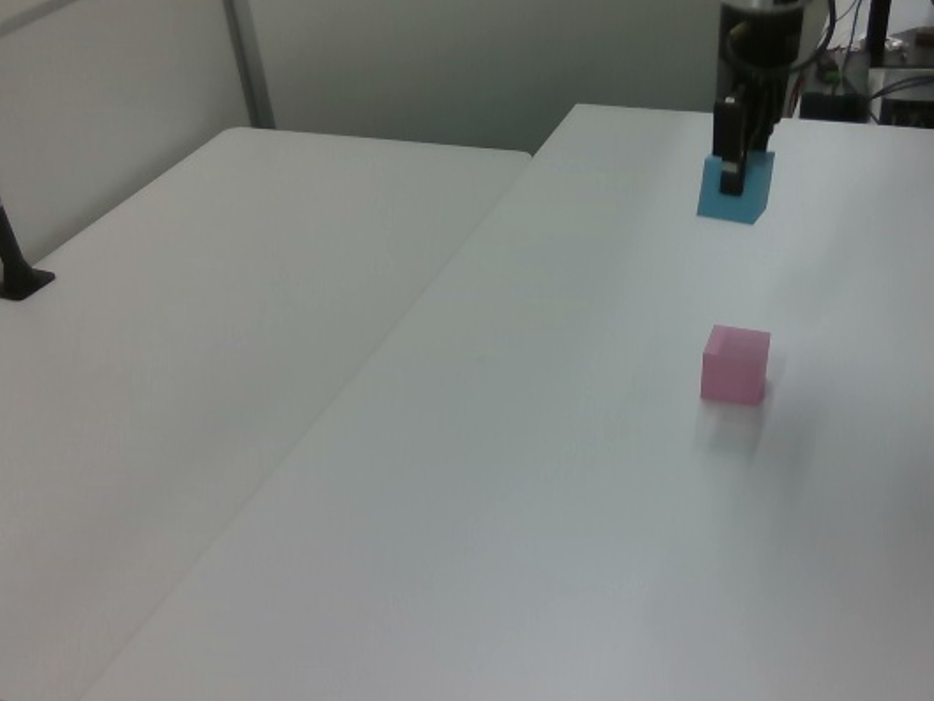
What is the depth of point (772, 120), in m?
1.088
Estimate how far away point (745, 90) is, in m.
1.011
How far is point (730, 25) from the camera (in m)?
0.998
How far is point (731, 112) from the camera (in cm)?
100.1
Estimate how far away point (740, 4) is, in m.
0.972
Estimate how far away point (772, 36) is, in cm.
98.4
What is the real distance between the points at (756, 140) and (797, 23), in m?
0.141
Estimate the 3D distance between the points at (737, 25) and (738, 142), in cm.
10.5
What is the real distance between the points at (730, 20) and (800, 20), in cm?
6.4
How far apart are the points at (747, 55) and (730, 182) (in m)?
0.125
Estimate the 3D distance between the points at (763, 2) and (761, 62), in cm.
5.6
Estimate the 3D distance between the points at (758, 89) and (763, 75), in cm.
1.5
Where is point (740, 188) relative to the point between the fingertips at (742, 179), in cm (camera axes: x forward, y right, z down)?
-3.3, -0.9, 1.6
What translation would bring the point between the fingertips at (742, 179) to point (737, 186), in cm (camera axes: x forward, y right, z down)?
-3.4, -1.3, 1.4
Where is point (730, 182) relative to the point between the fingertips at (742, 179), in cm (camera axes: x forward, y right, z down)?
-3.6, -2.0, 1.1
